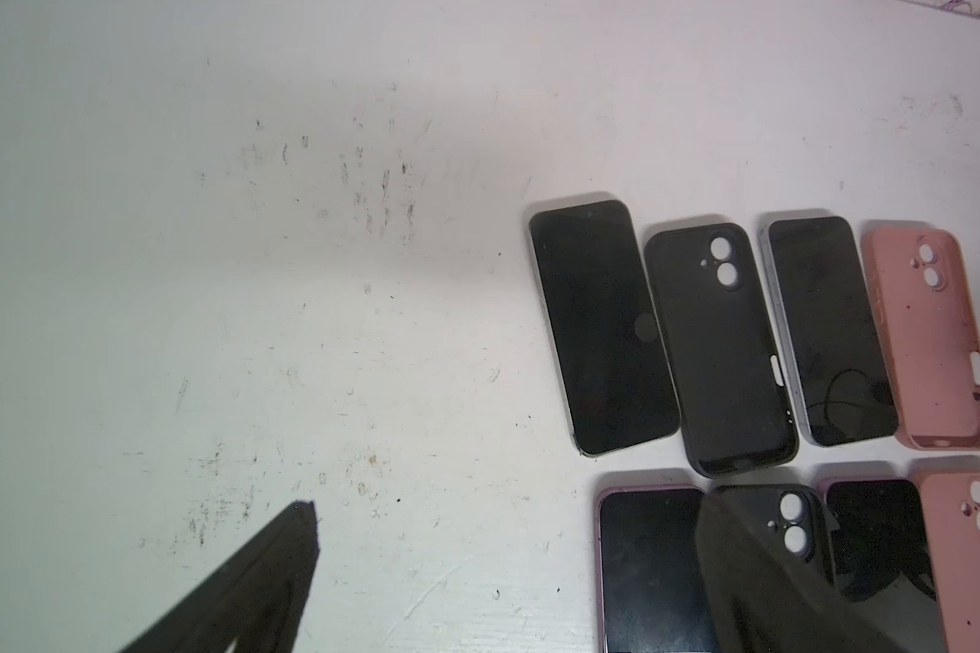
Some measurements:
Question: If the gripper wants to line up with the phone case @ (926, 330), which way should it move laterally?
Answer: right

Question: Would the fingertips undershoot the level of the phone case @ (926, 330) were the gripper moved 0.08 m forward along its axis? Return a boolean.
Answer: True

